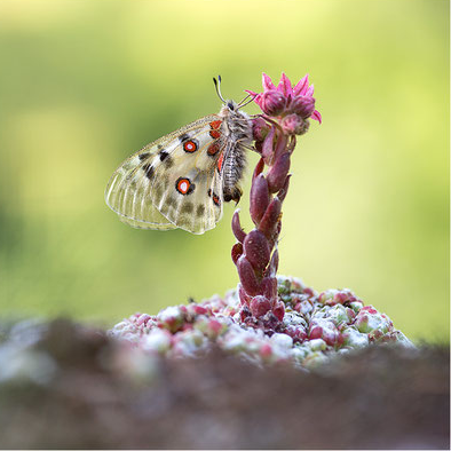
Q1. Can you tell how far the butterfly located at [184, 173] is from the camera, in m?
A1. approximately 0.268 m

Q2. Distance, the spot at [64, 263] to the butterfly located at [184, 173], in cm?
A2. approximately 7.7 cm

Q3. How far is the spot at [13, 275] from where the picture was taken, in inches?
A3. approximately 7.8 in

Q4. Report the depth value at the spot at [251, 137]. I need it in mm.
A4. approximately 256 mm

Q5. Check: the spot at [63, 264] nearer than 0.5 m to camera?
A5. yes

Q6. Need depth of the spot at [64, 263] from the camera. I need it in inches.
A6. approximately 7.9 in

